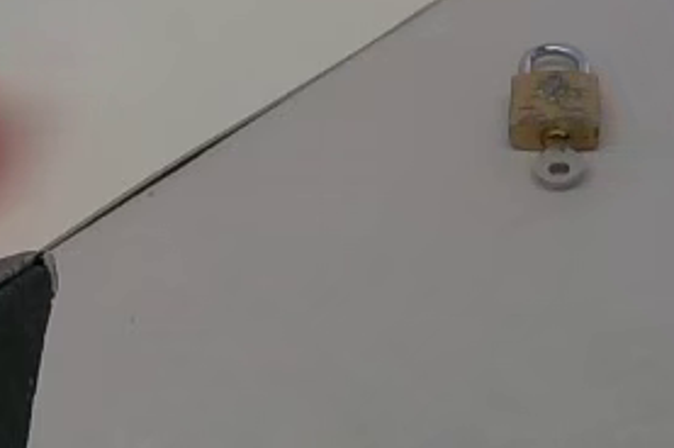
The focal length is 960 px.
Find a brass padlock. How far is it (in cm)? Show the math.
Location: (553, 108)
Opposite edges: (512, 97), (599, 97)
Size in pixels = 599 − 512 = 87 px
Physical size ≈ 2.3 cm
Depth = focal length × physical size ÷ size in pixels = 960 × 2.3 ÷ 87 = 25.4 cm
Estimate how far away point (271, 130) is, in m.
0.284
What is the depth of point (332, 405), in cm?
21.0
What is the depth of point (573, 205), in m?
0.243
